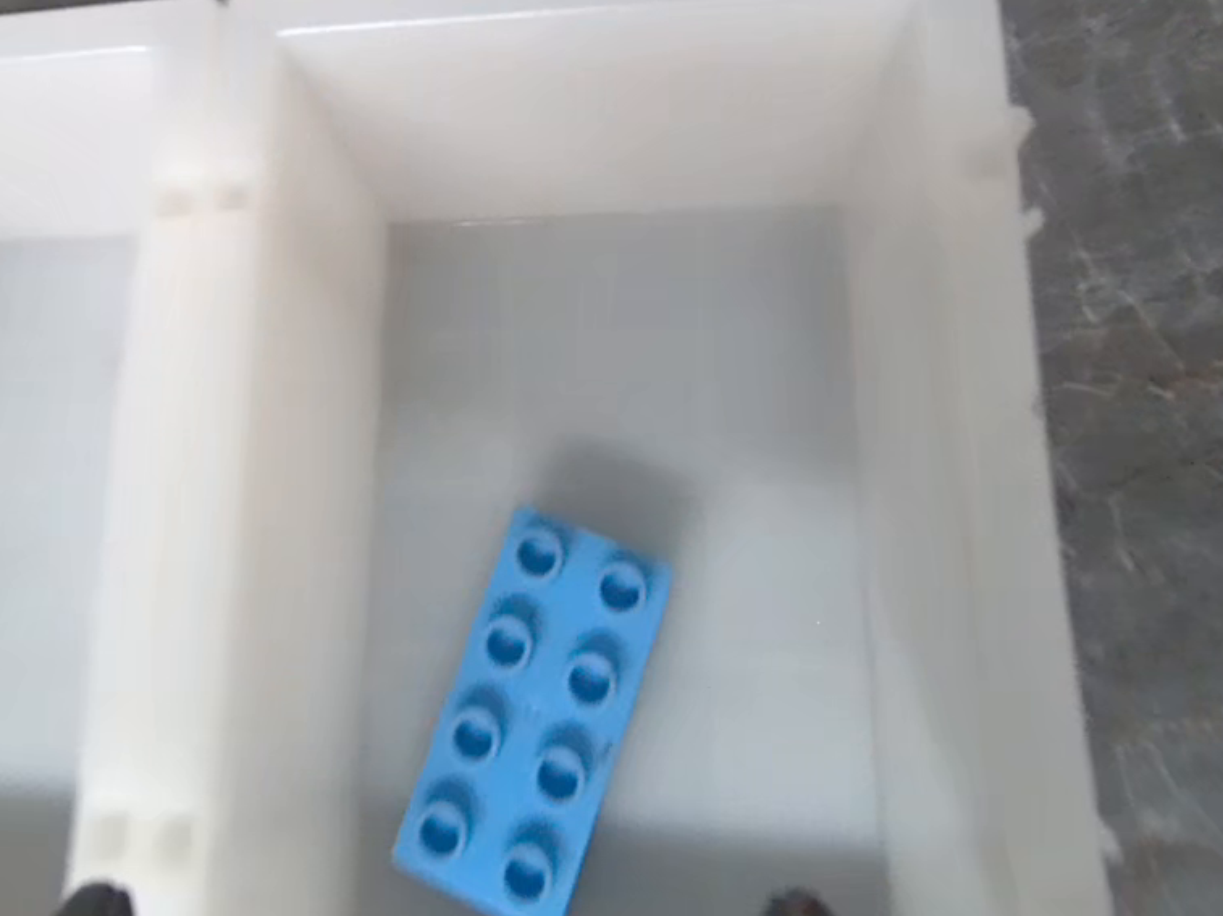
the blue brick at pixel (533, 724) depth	0.196 metres
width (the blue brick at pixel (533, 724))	0.032 metres
